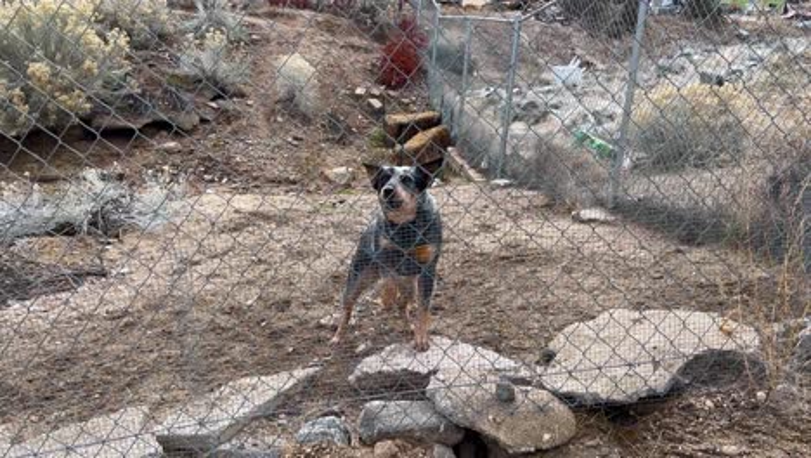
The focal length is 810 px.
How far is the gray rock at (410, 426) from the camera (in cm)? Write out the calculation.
Opposite edges: (355, 427), (464, 430)
True size ≈ 40.5 cm
Apparent size = √((464 - 355)² + (430 - 427)²) = 109 px
Distance = focal length · true size / apparent size = 810 · 40.5 / 109 = 301.0 cm
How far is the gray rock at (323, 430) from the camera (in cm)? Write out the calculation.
Opposite edges: (296, 433), (350, 435)
True size ≈ 20.0 cm
Apparent size = √((350 - 296)² + (435 - 433)²) = 54 px
Distance = focal length · true size / apparent size = 810 · 20.0 / 54 = 300.0 cm
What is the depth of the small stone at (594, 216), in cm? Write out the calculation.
Opposite edges: (571, 214), (616, 217)
True size ≈ 32.7 cm
Apparent size = √((616 - 571)² + (217 - 214)²) = 45 px
Distance = focal length · true size / apparent size = 810 · 32.7 / 45 = 588.6 cm
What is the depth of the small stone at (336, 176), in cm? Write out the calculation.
Opposite edges: (321, 173), (355, 173)
True size ≈ 34.9 cm
Apparent size = 355 - 321 = 34 px
Distance = focal length · true size / apparent size = 810 · 34.9 / 34 = 831.4 cm
